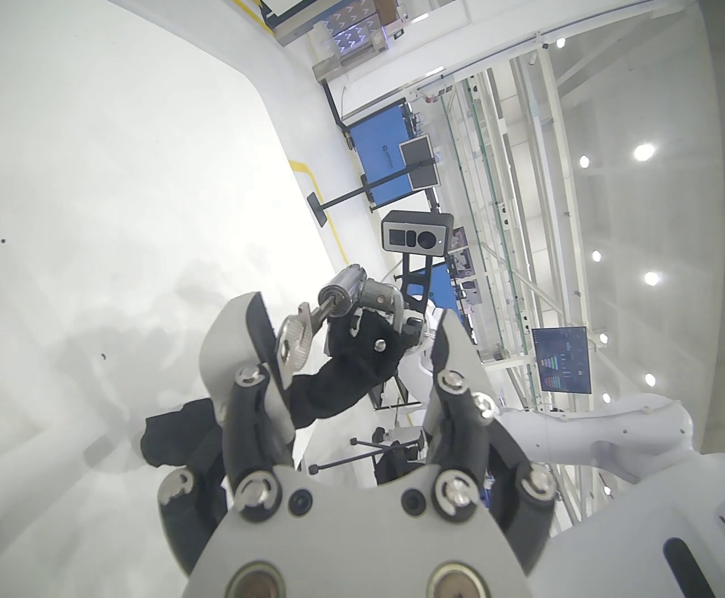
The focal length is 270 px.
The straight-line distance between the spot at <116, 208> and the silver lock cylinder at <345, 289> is 23.7 cm.
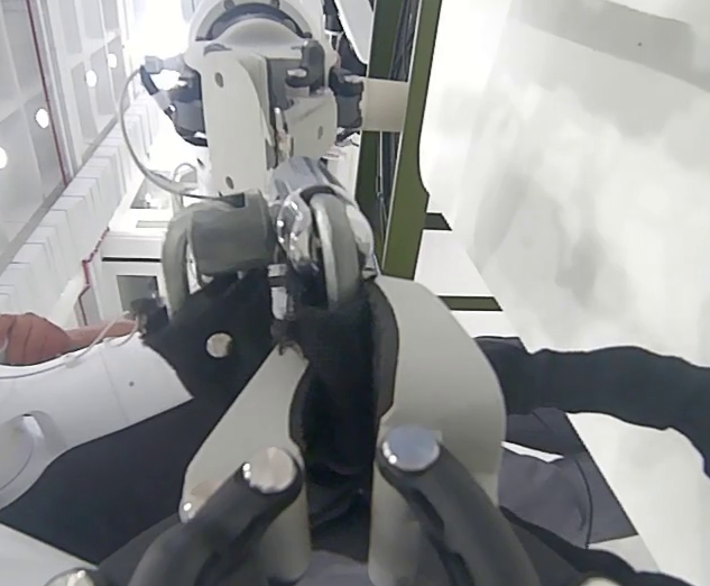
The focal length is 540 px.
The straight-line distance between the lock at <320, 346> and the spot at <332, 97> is 16.9 cm.
